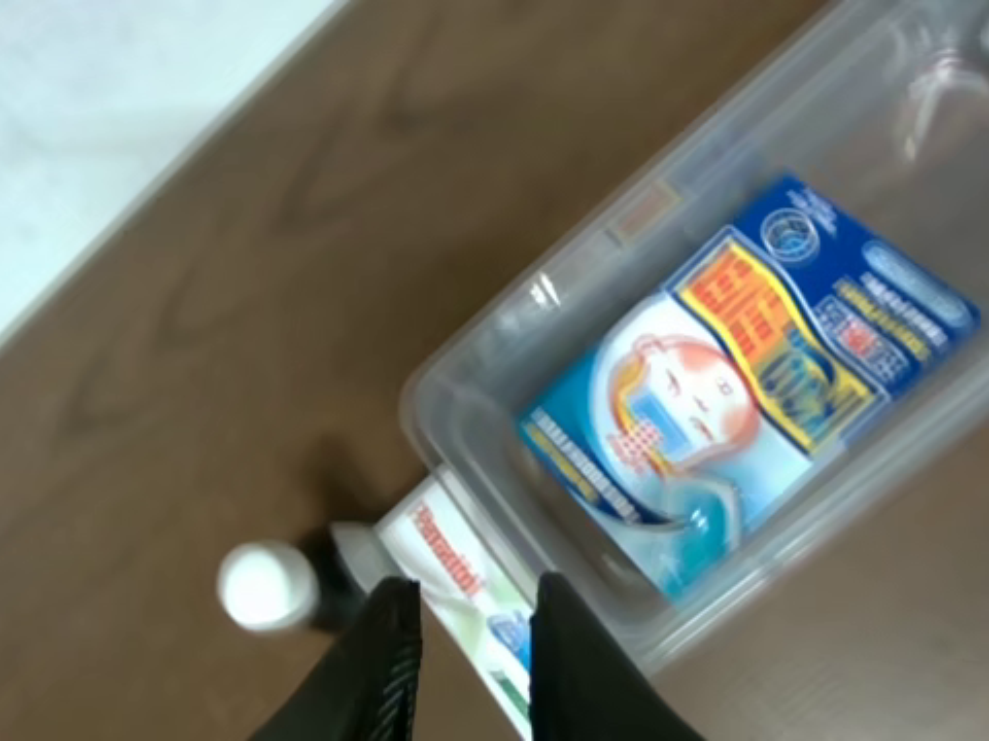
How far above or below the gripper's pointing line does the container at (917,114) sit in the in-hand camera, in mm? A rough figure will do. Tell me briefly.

Nudge it 44 millimetres up.

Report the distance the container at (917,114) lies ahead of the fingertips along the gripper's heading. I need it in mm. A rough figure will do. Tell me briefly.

That'd be 266 millimetres.

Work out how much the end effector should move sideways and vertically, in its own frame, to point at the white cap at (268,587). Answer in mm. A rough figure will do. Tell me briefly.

You'd move 69 millimetres left and 108 millimetres down.

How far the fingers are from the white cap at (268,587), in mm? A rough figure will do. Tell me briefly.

The fingertips are 173 millimetres from the white cap at (268,587).

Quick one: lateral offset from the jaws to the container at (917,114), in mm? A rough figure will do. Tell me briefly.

Just about 218 millimetres right.

